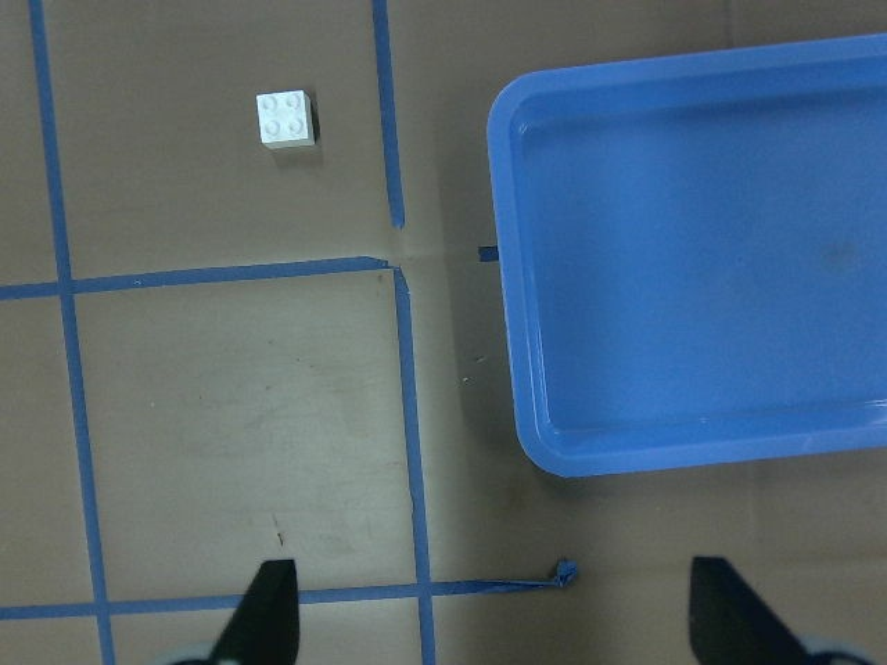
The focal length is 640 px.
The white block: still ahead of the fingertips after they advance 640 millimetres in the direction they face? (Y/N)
N.
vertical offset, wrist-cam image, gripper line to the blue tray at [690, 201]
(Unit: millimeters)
117 millimetres up.
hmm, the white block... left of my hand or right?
Left.
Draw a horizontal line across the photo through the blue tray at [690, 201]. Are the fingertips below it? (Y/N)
Y.
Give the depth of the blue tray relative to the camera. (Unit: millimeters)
444 millimetres.
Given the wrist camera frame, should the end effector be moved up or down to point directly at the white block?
Up.
